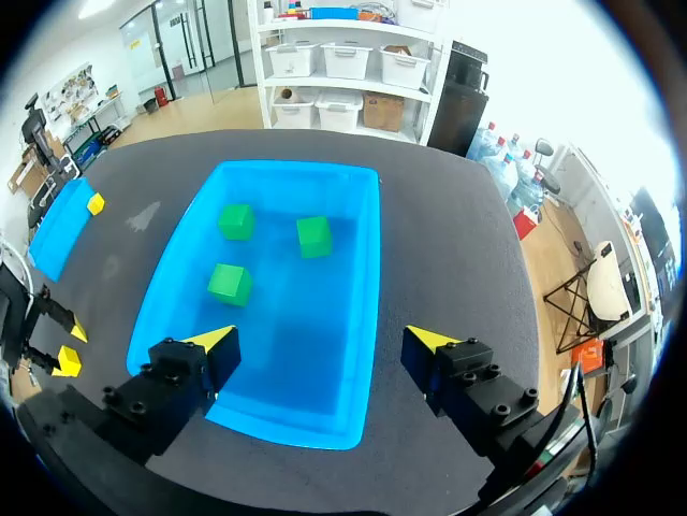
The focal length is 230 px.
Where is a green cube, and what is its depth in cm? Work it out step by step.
Location: (313, 230)
Opposite edges: (312, 217), (318, 256)
Size in the image = √((318 − 312)² + (256 − 217)²) = 39 px
Actual size ≈ 3.9 cm
Depth = focal length × actual size ÷ size in the image = 230 × 3.9 ÷ 39 = 23.0 cm
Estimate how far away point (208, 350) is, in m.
0.075
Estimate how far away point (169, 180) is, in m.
0.319
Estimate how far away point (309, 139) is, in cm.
36.3
